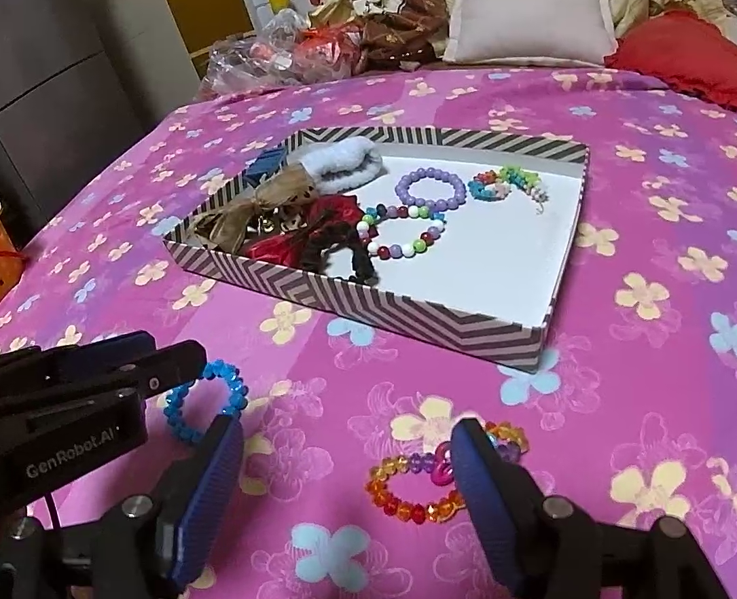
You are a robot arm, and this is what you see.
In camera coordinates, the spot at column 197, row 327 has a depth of 30.8 cm.
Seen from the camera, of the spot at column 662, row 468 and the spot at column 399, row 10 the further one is the spot at column 399, row 10.
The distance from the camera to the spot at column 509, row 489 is 8.1 cm.
